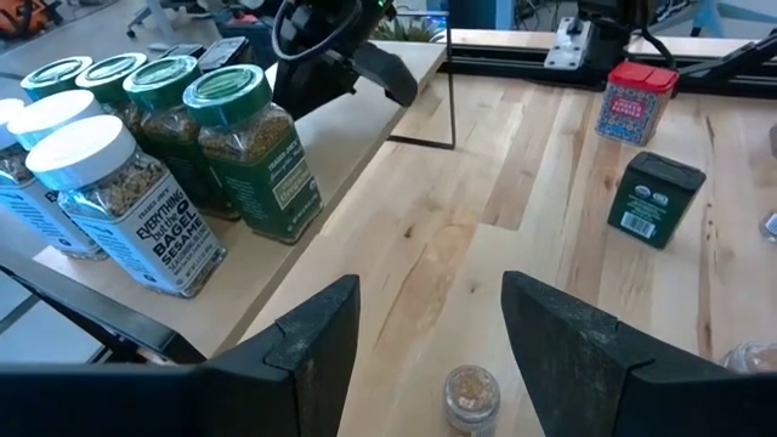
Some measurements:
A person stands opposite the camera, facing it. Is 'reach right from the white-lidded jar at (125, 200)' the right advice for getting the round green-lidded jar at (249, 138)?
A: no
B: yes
A: no

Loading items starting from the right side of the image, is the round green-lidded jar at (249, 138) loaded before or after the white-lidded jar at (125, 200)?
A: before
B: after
A: before

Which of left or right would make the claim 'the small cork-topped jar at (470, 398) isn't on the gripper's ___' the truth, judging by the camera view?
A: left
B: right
A: left

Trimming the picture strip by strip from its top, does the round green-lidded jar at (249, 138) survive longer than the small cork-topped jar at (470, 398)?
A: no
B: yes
A: no

